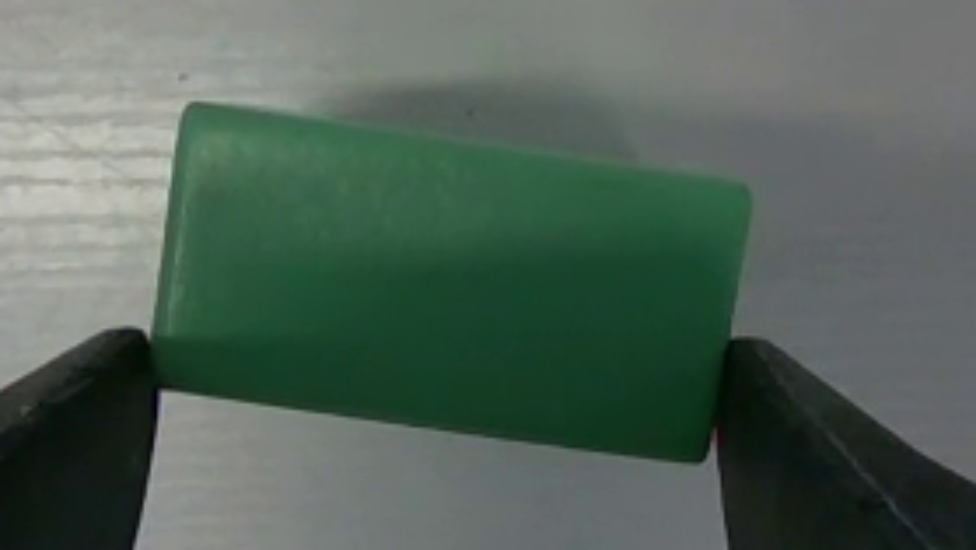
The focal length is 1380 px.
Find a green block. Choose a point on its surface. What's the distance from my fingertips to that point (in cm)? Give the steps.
Where the fingertips would meet: pixel (428, 370), depth ≈ 14.9 cm
Green block: pixel (355, 271), depth ≈ 14.3 cm
Forward = object depth − fingertip depth = 14.3 − 14.9 = -0.6 cm
Right of the fingertips ≈ -0.7 cm
Down from the fingertips ≈ -1.1 cm
Total distance = √(forward² + right² + down²) = √((-0.6)² + (-0.7)² + (-1.1)²) = 1.4 cm
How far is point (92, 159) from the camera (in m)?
0.21
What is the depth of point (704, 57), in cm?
21.2
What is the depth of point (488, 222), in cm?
14.3
